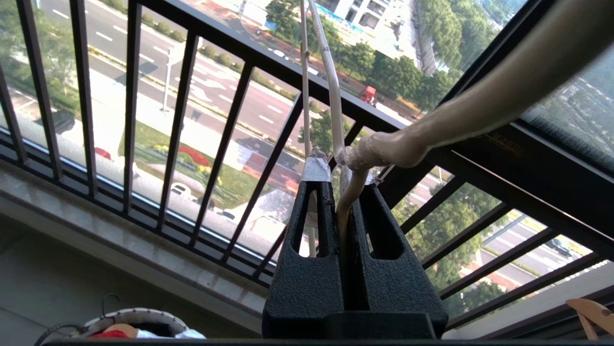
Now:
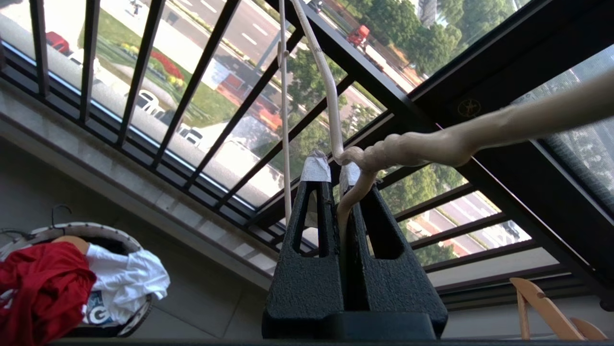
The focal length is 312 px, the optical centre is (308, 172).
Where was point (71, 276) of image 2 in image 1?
out of view
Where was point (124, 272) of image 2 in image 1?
out of view
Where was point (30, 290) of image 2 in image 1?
out of view
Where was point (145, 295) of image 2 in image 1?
out of view
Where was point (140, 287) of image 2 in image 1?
out of view
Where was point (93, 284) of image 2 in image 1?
out of view
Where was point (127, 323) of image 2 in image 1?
out of view
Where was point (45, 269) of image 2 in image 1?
out of view
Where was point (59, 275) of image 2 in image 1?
out of view
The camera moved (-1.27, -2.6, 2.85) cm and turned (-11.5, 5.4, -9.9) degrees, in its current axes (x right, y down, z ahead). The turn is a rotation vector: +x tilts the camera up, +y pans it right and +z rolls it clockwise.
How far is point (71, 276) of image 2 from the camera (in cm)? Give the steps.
In image 1: out of view, so can't triangulate
Depth by eye ≈ 75.7 cm
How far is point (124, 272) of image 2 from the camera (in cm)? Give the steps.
In image 1: out of view, so can't triangulate
Depth by eye ≈ 86.9 cm
